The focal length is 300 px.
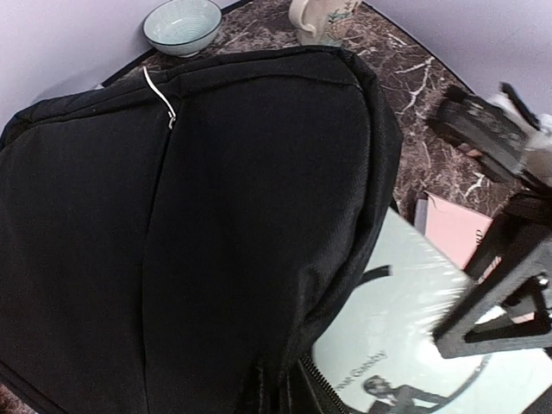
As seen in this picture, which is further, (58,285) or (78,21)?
(78,21)

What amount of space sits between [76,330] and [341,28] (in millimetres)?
476

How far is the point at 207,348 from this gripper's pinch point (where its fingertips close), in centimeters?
7.8

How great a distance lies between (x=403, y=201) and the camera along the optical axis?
354mm

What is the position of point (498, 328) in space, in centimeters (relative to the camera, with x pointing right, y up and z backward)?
(11.1, -5.8, -10.5)

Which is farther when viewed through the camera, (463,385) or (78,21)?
(78,21)

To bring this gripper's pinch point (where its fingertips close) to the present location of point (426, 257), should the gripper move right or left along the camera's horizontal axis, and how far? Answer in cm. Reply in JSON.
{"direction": "right", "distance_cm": 7.8}

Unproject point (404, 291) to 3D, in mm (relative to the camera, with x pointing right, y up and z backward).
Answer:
(70, -43, -136)

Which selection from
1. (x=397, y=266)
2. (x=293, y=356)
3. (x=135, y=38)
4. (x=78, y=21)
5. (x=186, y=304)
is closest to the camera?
(x=293, y=356)

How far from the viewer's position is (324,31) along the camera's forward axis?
0.363 meters

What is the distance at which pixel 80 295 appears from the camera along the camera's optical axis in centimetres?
20.4

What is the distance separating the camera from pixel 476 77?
446mm

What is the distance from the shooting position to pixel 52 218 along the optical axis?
0.219m

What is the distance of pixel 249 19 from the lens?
42.4 cm

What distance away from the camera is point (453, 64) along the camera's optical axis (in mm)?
470

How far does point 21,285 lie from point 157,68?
0.339 m

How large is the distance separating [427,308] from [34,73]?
0.479 m

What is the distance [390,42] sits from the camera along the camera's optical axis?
1.433ft

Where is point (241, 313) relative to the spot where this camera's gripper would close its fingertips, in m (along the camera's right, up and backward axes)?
(-0.017, -0.002, -0.057)

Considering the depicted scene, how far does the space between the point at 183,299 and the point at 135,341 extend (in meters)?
0.062

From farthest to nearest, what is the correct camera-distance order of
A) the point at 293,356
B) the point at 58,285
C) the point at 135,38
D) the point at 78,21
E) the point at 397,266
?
the point at 135,38 > the point at 78,21 > the point at 58,285 > the point at 397,266 > the point at 293,356

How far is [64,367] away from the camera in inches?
7.49

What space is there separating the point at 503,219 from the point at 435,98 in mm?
361

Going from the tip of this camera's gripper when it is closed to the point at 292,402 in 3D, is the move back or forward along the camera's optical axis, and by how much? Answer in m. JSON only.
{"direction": "back", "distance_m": 0.029}

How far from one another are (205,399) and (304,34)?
0.455 meters

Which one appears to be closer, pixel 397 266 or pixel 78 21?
pixel 397 266

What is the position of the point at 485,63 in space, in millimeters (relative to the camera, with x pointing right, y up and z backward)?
(416, 278, -414)
